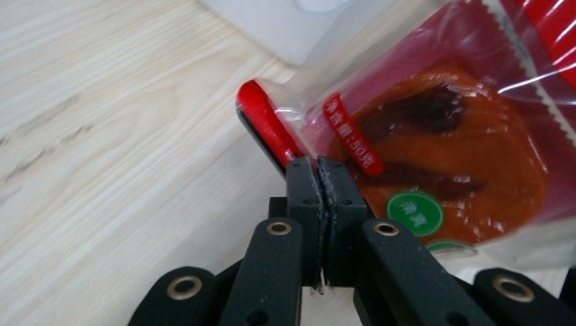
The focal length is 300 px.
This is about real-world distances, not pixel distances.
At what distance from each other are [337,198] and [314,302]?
0.305ft

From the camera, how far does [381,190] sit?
0.337ft

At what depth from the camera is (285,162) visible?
105mm

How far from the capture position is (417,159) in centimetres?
11.6

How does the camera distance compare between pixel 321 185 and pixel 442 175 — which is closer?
pixel 321 185

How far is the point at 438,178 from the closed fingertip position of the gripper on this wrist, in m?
0.050

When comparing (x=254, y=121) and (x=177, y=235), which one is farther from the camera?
(x=177, y=235)

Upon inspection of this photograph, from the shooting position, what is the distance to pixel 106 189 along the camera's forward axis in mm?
168

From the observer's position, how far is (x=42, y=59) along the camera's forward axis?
0.674 feet

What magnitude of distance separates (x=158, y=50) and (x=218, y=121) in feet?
0.258

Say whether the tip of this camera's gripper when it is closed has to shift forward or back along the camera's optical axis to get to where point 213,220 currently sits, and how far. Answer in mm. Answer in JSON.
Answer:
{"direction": "forward", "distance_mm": 51}

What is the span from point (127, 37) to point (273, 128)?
0.610 feet

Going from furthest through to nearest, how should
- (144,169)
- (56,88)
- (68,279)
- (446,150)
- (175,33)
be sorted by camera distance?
(175,33), (56,88), (144,169), (68,279), (446,150)

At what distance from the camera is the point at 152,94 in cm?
19.9

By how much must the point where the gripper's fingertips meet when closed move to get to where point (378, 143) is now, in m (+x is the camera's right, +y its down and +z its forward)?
(0.026, -0.015, 0.004)

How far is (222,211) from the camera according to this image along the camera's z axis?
167 millimetres

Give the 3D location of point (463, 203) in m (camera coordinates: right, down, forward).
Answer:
(0.070, 0.016, 0.116)

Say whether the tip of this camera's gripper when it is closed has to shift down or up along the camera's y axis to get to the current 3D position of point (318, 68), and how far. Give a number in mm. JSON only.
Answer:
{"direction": "up", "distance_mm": 79}

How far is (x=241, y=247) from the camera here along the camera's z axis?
0.159 metres

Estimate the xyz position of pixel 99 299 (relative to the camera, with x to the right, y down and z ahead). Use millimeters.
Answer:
(-92, 66, 142)

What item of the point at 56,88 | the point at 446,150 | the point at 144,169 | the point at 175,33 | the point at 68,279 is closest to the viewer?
the point at 446,150

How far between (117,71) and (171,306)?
8.02 inches

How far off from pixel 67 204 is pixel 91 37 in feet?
0.432

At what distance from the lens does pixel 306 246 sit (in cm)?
7.9

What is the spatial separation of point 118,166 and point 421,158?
16.4 centimetres

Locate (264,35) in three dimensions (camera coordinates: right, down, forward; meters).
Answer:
(-0.018, -0.094, 0.218)
